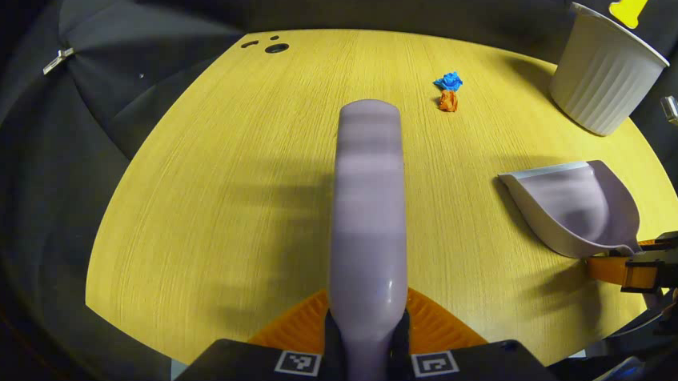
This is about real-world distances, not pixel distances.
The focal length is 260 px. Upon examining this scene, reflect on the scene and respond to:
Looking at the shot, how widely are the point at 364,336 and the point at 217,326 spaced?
178mm

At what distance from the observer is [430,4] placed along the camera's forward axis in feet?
1.279

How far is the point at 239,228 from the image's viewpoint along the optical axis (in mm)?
253

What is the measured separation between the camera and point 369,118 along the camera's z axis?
0.476ft

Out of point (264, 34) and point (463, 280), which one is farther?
point (264, 34)

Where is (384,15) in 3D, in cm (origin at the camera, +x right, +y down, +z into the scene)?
(9.4, -45.3, 45.0)

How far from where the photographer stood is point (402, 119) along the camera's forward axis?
13.16 inches

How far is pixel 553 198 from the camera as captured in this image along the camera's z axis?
9.51 inches

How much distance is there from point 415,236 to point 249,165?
0.212m

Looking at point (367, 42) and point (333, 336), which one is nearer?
point (333, 336)

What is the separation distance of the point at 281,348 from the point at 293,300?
0.136 meters

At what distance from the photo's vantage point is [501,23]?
0.380m

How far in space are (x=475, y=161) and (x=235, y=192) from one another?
0.296 metres

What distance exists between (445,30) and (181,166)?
24.98 inches

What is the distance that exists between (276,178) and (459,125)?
0.262 m

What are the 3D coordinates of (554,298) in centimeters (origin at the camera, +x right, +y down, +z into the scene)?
(23.0, 14.3, 18.1)

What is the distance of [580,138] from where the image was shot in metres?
0.310

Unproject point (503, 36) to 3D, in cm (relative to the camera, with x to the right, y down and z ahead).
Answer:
(39.1, -42.4, 41.7)

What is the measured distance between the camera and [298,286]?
0.721 feet

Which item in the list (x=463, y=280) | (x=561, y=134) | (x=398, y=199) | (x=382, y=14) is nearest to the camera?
(x=398, y=199)

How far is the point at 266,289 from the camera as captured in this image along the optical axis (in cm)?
21.9

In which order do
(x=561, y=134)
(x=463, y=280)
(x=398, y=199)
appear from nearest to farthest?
(x=398, y=199), (x=463, y=280), (x=561, y=134)
